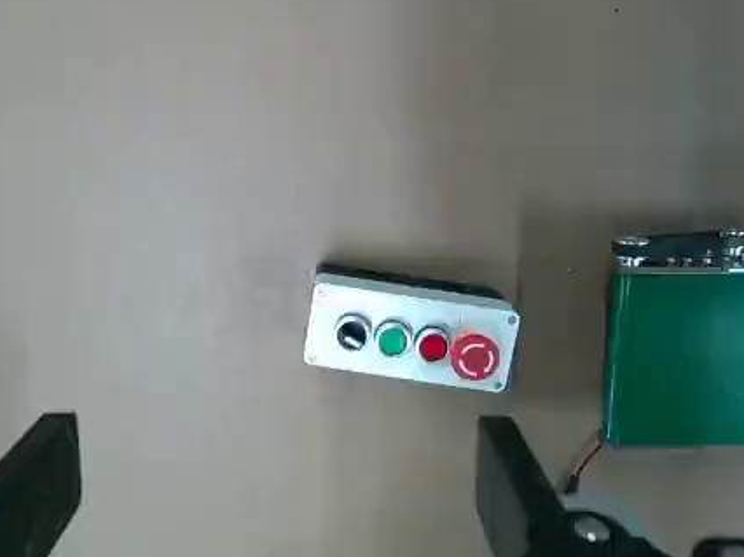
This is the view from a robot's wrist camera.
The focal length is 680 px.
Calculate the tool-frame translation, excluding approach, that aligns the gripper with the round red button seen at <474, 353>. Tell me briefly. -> Shift 12.5 cm to the right and 11.3 cm down.
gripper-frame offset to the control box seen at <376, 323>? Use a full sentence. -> It's 4.8 cm to the right, 9.5 cm down and 39.0 cm forward in the gripper's frame.
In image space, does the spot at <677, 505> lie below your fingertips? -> Yes.
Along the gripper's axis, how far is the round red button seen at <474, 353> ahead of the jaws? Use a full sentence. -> Ignoring sideways offset, the round red button seen at <474, 353> is ahead of the fingertips along the tool axis by 37.2 cm.
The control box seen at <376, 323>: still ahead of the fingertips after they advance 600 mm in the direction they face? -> no
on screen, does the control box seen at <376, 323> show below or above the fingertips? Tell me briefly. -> The control box seen at <376, 323> appears above the fingertips in the 2D image.
